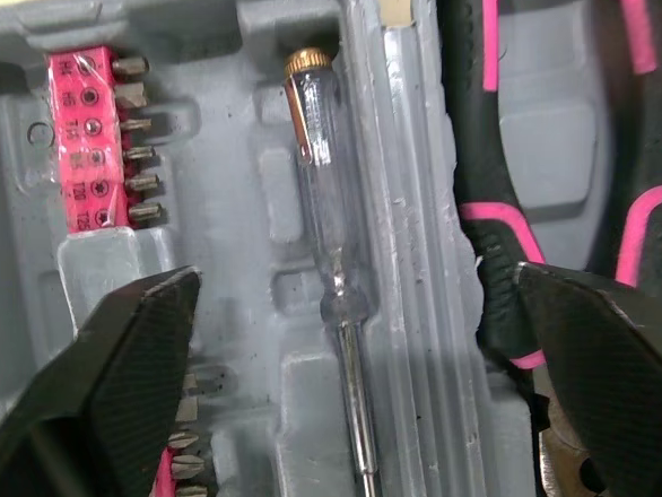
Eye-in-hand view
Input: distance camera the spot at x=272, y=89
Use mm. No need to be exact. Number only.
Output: 115
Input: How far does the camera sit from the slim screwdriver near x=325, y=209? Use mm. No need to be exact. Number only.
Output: 115
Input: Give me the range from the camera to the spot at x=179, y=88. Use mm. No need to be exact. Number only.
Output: 117
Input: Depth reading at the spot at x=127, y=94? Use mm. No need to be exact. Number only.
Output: 111
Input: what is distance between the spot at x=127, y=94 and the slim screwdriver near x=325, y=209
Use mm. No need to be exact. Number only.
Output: 59
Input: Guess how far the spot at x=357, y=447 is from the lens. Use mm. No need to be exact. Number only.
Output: 113
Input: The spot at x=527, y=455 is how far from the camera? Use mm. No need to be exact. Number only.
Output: 111
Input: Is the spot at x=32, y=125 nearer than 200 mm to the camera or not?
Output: yes
